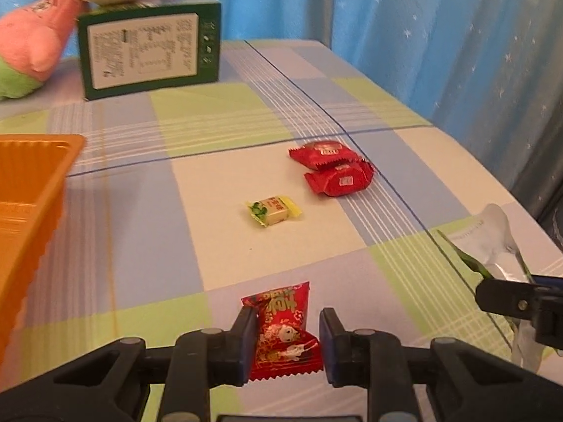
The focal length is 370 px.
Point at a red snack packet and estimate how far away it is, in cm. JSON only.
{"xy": [287, 349], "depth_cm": 14.1}
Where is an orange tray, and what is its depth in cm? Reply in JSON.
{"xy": [19, 174], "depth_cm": 28.4}
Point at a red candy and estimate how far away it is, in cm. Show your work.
Position in the image: (353, 176)
Edges: (310, 188), (374, 171)
Size in pixels = √((374 - 310)² + (188 - 171)²) = 66 px
True size ≈ 6.6 cm
Depth = focal length × true size / size in pixels = 370 × 6.6 / 66 = 37.0 cm
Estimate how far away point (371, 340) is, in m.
0.10
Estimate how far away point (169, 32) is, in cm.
44.2
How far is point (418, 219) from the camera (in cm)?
36.5
